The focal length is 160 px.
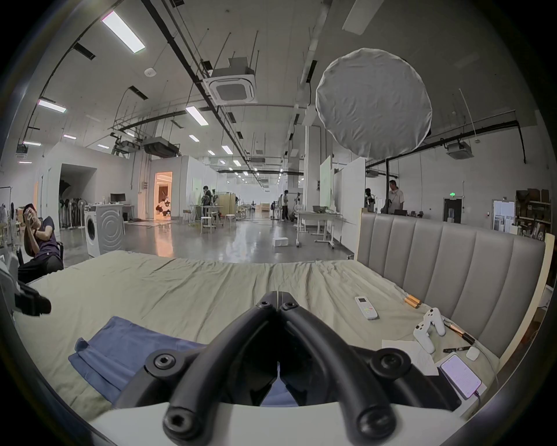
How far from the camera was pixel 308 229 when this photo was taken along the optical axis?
548.4 centimetres

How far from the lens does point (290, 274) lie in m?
0.877

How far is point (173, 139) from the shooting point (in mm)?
5853

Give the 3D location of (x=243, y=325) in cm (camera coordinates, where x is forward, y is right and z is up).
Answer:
(7.0, -1.7, -5.0)

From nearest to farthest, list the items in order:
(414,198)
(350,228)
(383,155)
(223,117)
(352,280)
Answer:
1. (352,280)
2. (383,155)
3. (350,228)
4. (223,117)
5. (414,198)

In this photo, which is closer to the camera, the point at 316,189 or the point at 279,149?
the point at 316,189

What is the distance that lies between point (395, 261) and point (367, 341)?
1.631ft

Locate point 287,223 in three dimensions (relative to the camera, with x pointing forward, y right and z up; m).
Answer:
(6.936, 0.352, 0.002)

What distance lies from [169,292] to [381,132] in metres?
1.542

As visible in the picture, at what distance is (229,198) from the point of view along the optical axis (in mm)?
6849

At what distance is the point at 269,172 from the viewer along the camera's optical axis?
287.30 inches

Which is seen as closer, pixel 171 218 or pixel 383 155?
pixel 383 155

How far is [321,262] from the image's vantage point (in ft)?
3.516

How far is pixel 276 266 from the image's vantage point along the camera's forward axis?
3.255ft

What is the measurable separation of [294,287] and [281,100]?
6.628 m

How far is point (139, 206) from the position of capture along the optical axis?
5.519 m

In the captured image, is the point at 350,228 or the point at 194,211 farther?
the point at 194,211

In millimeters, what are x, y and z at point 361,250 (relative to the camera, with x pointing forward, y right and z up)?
(1035, 567, -187)

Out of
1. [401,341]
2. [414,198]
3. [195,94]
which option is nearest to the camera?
[401,341]

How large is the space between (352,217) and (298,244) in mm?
1236

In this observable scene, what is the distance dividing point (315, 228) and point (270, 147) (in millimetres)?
4863

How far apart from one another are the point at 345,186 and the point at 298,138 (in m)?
4.528

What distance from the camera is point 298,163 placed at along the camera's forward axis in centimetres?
732.5
